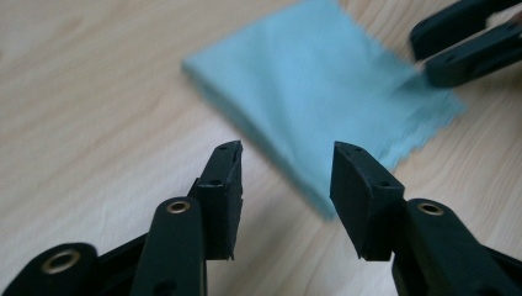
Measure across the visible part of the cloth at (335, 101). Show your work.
Real size ~ 13.5 cm
Endpoints: (256, 22), (397, 163)
Size in pixels = sqrt((397 - 256)**2 + (163 - 22)**2) = 199 px
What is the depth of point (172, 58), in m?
0.173
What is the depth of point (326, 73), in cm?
17.7
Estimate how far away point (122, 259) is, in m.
0.062
